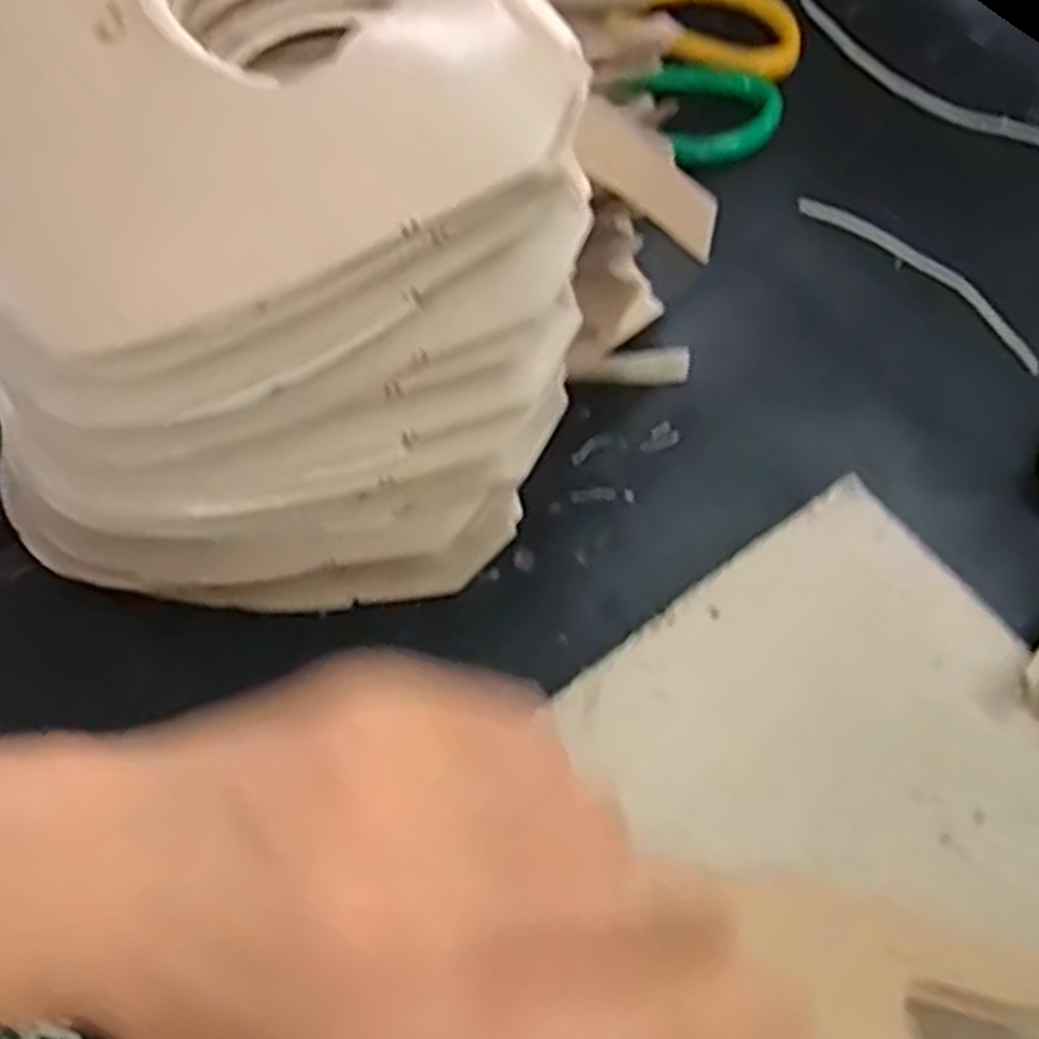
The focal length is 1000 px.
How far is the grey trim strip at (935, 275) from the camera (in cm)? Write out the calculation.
Opposite edges: (801, 196), (1038, 363)
Physical size ≈ 11.9 cm
Size in pixels = √((1038 − 801)² + (363 − 196)²) = 290 px
Depth = focal length × physical size ÷ size in pixels = 1000 × 11.9 ÷ 290 = 41.0 cm
